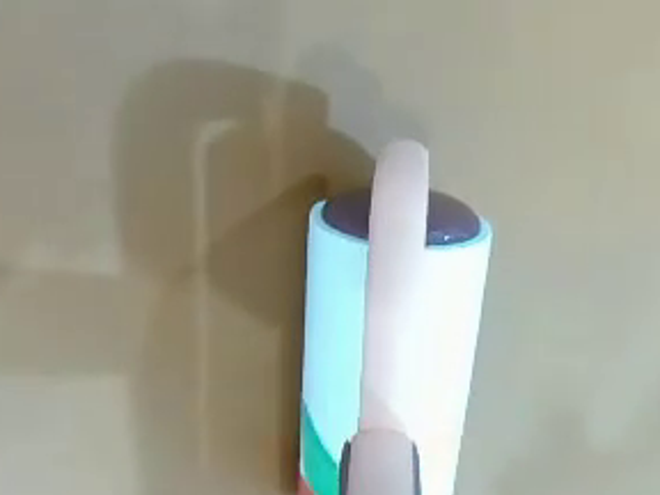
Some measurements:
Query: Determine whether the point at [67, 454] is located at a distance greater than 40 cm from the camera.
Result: No
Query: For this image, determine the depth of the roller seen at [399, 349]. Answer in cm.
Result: The distance between the camera and the roller seen at [399, 349] comes out to 16.1 cm.
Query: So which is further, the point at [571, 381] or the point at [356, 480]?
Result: Of the point at [571, 381] and the point at [356, 480], the one sitting further away is the point at [571, 381].
